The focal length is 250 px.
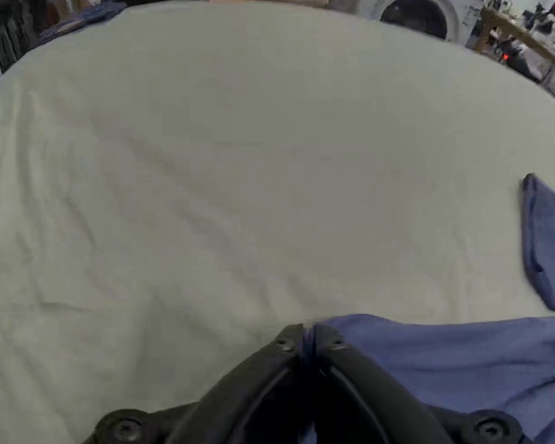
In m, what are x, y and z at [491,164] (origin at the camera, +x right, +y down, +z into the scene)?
(0.260, -0.070, 0.232)

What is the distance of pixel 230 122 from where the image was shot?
0.743ft

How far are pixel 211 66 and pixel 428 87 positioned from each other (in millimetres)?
324

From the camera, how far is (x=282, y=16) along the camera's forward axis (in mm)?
449

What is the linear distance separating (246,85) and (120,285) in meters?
0.24

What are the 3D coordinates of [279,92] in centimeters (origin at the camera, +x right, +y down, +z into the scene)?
(0.0, -14.2, 25.8)

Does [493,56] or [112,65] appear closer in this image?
[112,65]

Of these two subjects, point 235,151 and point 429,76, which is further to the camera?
point 429,76

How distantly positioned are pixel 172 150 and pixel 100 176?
7.7 centimetres

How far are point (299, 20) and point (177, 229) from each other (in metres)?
0.51

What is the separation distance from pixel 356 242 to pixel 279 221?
0.06 metres

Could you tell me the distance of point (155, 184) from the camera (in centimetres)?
19.8

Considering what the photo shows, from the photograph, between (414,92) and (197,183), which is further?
(414,92)

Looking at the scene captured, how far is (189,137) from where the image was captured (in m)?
0.21

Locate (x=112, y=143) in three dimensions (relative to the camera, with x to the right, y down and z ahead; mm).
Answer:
(-166, -75, 215)

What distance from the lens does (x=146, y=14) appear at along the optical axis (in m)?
0.46

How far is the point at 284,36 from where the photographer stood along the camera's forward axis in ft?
1.20

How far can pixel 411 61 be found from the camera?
14.40 inches

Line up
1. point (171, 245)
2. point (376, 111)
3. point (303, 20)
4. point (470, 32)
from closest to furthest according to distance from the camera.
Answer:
point (171, 245) < point (376, 111) < point (303, 20) < point (470, 32)

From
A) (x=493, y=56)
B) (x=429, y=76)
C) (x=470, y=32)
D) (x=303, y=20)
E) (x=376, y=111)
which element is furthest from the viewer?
(x=493, y=56)

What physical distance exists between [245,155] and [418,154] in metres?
0.17

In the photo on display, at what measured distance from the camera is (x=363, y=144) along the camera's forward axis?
225mm

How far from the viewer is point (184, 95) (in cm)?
24.7
